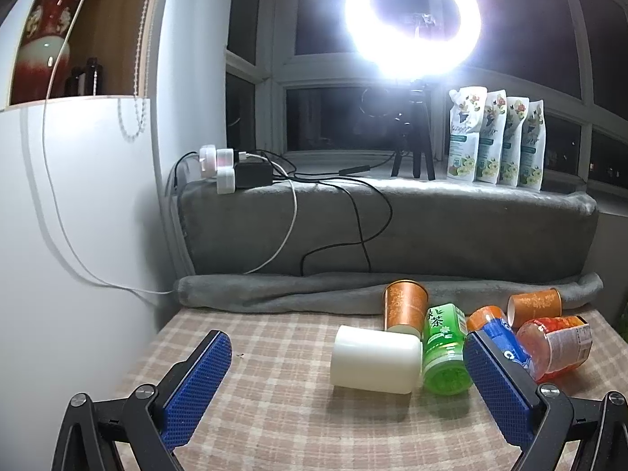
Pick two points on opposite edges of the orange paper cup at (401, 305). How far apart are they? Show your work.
True size ≈ 6.3 cm
Endpoints: (384, 302), (426, 311)
Size in pixels = sqrt((426 - 384)^2 + (311 - 302)^2) = 43 px
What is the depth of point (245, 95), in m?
0.926
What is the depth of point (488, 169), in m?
0.569
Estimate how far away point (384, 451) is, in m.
0.228
